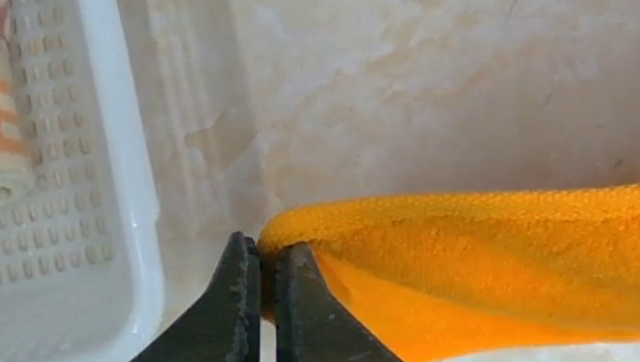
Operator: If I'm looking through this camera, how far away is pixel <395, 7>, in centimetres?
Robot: 41.2 cm
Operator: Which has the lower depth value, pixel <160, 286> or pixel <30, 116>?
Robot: pixel <160, 286>
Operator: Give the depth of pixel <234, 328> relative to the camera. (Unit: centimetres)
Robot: 9.4 cm
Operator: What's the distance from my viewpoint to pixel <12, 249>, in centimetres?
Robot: 39.8 cm
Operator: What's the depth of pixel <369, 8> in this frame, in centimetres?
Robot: 41.1 cm
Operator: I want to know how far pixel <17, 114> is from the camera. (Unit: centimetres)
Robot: 36.1 cm
